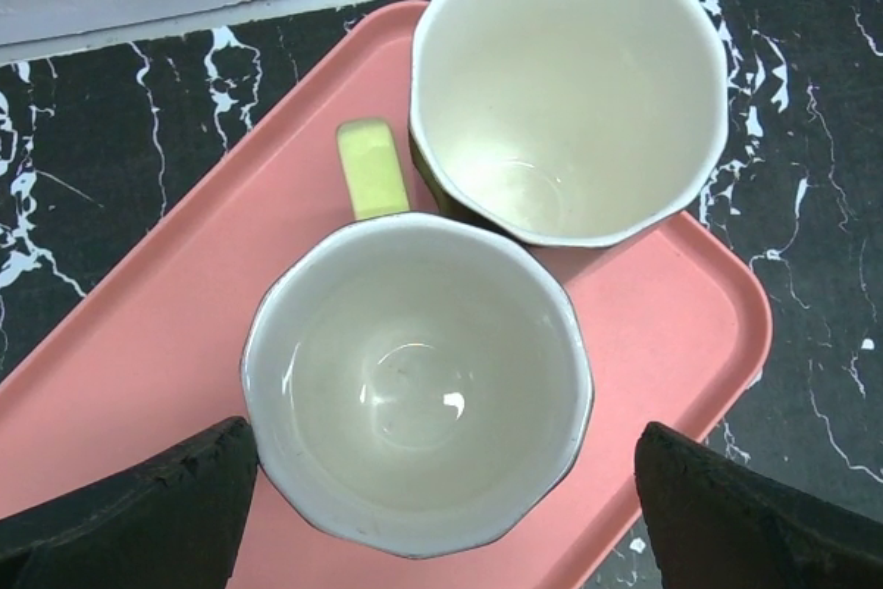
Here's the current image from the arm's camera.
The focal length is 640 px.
Which is at a greater distance from the camera, the pink tray at (107, 397) or the handle at (375, 169)?
(A) the pink tray (B) the handle
A
In this image, is the yellow-green mug at (419, 385) narrower than 20 cm?
(A) Yes (B) No
A
Tell me the distance between the handle at (375, 169) and the pink tray at (107, 397).
(A) 16 cm (B) 8 cm
A
